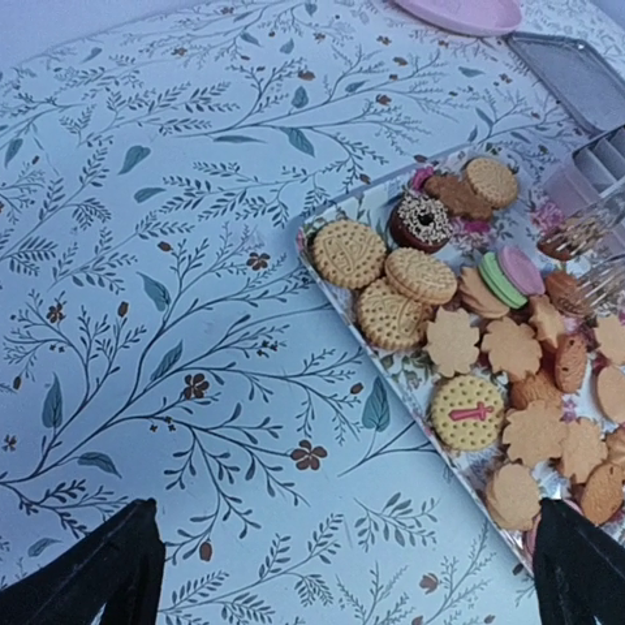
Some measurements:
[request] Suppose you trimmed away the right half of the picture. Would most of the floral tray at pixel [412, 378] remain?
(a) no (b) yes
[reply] (a)
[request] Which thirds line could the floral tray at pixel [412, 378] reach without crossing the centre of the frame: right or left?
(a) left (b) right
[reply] (b)
